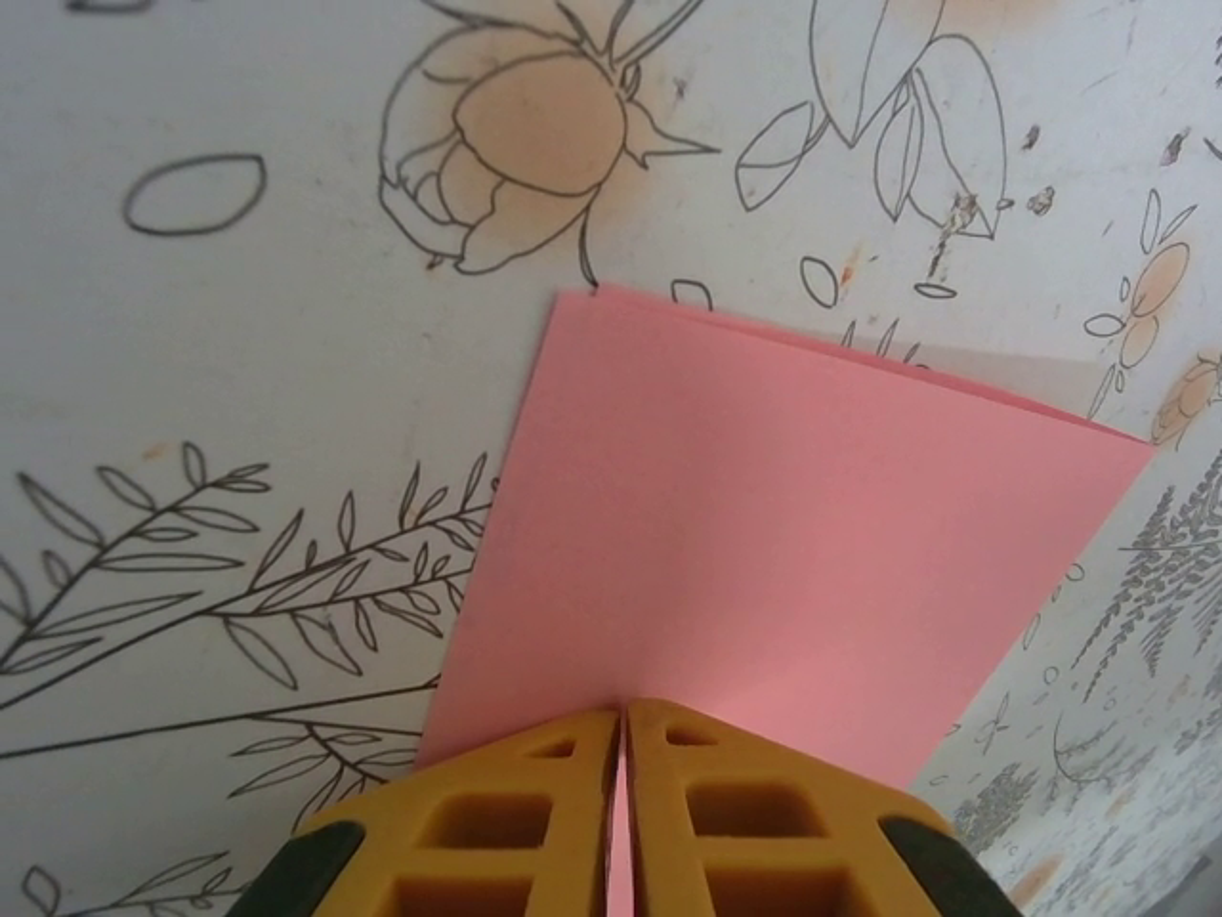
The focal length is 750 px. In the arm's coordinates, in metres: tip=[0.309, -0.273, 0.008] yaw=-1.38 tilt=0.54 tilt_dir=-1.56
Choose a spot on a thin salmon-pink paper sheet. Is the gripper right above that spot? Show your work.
Thin salmon-pink paper sheet: at (774, 530)
Spot straight below the gripper: (616, 735)
Offset right in the image ~ 0.019 m
Offset up in the image ~ 0.026 m
Image right, in the arm's axes = (cos(yaw), sin(yaw)) = (cos(-1.38), sin(-1.38)) = (0.190, -0.982)
Image up, in the arm's axes = (-sin(yaw), cos(yaw)) = (0.982, 0.190)
Move = offset right * image right + offset up * image up = 0.019 * (0.190, -0.982) + 0.026 * (0.982, 0.190) = (0.029, -0.014) m
New position = tip + move = (0.309, -0.273) + (0.029, -0.014) = (0.338, -0.287) m
Length of the move = sqrt(0.029**2 + (-0.014)**2) = 0.032 m
Lined up (within 0.02 m)? 0.032 >= 0.02, so no
